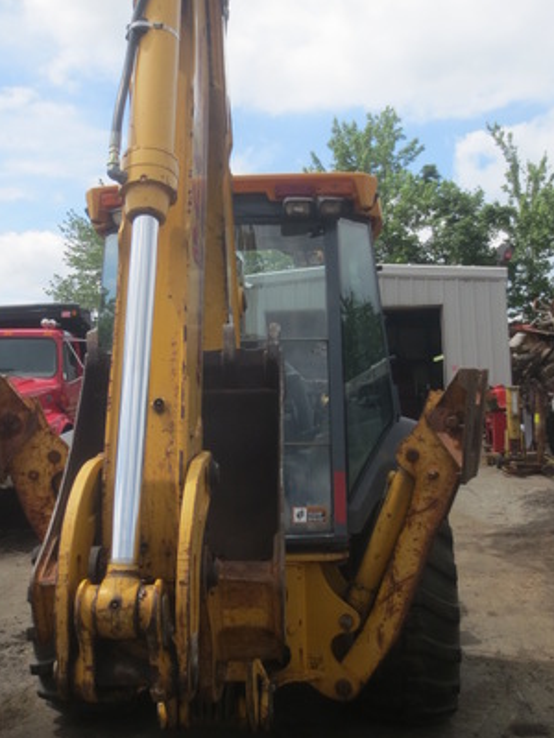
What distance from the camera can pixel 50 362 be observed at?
10294 millimetres

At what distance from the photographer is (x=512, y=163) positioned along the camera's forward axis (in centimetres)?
3254

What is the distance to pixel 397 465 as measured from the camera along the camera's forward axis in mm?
3924

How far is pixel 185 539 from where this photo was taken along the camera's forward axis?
252 cm

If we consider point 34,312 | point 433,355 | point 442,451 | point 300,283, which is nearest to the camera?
point 442,451

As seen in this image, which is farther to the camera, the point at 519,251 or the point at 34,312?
the point at 519,251

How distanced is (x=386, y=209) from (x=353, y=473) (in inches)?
1105

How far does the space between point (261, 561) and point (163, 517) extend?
0.54 m

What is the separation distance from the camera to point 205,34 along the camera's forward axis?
11.6ft

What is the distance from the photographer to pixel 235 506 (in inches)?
138

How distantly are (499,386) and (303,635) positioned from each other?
12339 mm

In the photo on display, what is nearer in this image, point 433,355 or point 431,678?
point 431,678

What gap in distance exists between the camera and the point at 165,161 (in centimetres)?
295

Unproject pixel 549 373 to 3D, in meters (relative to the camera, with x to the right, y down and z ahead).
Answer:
(5.67, 0.09, 18.92)

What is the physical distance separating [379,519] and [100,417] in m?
1.18

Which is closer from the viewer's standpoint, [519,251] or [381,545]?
[381,545]

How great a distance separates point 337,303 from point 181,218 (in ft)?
3.99

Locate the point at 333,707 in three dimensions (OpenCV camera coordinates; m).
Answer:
(0.26, 1.60, 4.29)

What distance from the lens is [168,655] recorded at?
2.44 meters

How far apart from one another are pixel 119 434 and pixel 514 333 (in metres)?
18.7

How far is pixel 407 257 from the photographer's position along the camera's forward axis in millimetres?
30510

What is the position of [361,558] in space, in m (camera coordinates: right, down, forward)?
(0.35, 0.79, 3.75)

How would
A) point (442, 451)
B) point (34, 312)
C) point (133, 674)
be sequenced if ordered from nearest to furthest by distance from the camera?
point (133, 674)
point (442, 451)
point (34, 312)
